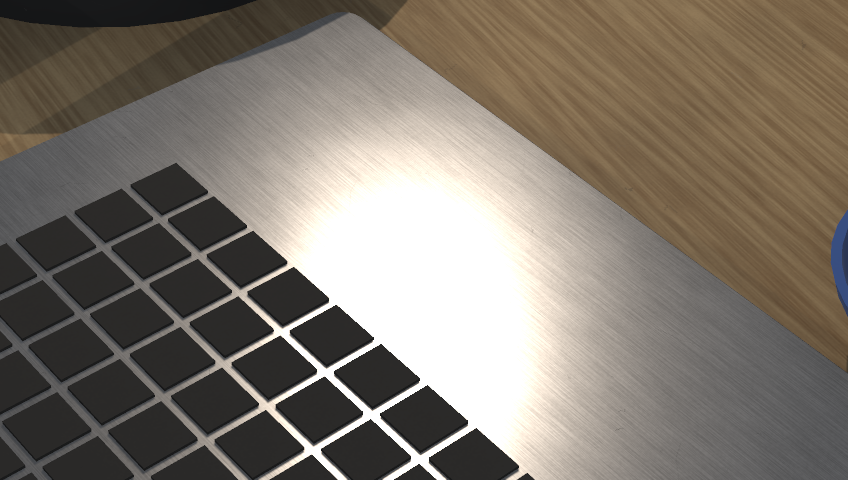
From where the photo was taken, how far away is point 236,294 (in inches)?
19.04

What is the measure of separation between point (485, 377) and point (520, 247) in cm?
5.2

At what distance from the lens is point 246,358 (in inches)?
18.29

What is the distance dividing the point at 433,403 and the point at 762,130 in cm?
17.1

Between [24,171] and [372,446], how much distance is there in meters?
0.147

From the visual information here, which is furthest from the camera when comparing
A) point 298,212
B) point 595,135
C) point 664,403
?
point 595,135

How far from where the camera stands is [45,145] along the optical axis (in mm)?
527

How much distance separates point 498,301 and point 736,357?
6.6cm

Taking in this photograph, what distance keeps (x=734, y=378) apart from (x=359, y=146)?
13.7 cm

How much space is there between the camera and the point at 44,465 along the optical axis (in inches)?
17.12

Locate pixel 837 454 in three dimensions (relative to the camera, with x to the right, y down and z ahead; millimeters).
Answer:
(105, 54, 449)

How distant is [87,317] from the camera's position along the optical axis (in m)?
0.475

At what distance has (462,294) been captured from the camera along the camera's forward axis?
0.487 meters

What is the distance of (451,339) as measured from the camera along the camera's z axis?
474mm

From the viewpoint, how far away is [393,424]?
0.449 metres

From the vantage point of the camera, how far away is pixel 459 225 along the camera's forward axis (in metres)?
0.508

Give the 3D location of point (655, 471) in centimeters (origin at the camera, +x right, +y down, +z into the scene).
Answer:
(5.8, 5.8, 44.2)

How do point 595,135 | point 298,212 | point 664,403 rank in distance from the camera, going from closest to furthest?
point 664,403
point 298,212
point 595,135

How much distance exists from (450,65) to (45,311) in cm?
17.4

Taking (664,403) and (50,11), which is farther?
(50,11)

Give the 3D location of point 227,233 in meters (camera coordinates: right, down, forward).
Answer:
(-0.055, -0.002, 0.500)

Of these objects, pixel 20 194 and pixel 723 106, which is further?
pixel 723 106
